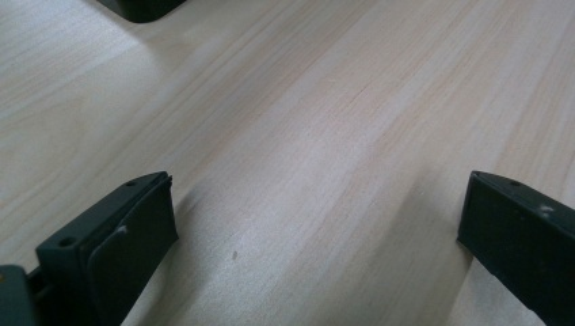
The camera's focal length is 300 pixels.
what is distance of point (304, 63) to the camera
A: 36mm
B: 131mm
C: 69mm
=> B
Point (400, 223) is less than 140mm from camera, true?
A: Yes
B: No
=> A
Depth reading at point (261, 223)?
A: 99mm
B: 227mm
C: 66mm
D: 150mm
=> A
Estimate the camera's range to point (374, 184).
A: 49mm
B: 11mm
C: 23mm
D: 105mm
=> D
